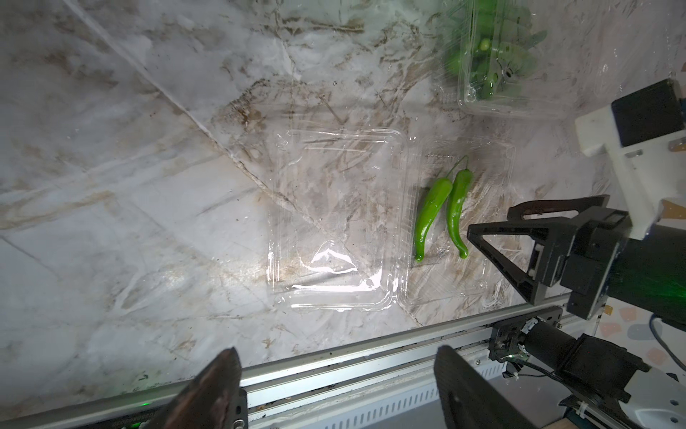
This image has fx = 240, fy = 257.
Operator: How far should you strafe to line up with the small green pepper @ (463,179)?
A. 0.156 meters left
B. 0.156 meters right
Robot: B
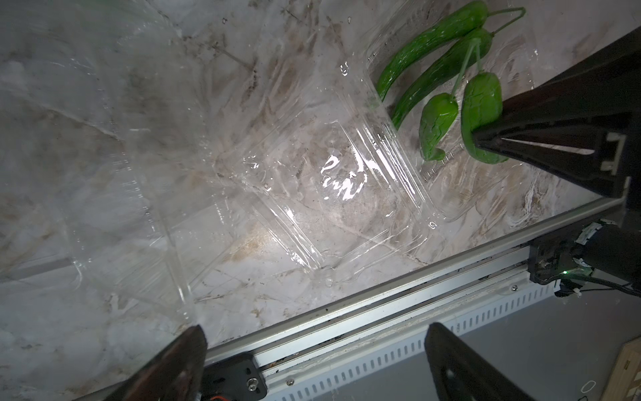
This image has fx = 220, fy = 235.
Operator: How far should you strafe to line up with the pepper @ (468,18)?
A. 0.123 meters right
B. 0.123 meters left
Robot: A
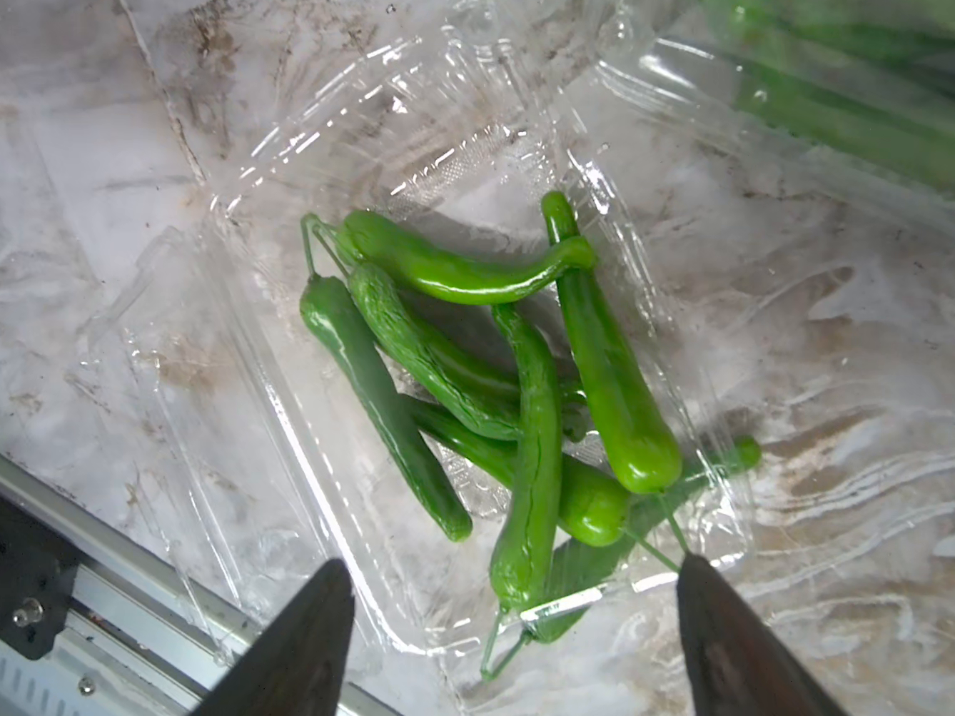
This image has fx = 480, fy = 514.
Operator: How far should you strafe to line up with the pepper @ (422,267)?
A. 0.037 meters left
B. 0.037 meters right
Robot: A
